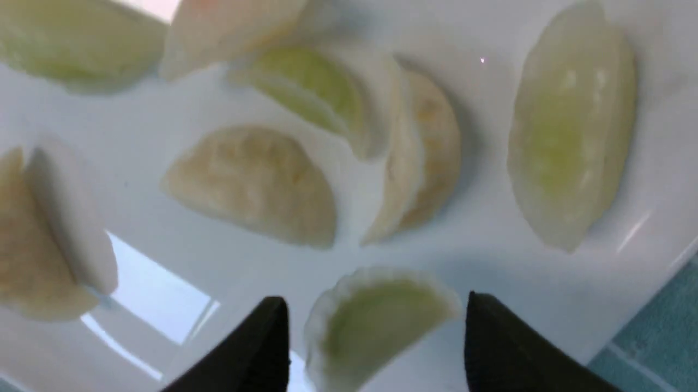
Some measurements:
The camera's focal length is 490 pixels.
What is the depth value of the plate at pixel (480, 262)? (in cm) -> 17.1
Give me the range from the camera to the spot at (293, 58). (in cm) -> 14.7
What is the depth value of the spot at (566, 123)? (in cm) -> 14.6
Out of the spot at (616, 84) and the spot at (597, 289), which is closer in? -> spot at (616, 84)
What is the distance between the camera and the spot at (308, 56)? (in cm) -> 14.8
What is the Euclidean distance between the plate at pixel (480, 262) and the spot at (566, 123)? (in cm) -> 5.4
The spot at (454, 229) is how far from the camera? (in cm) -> 16.8
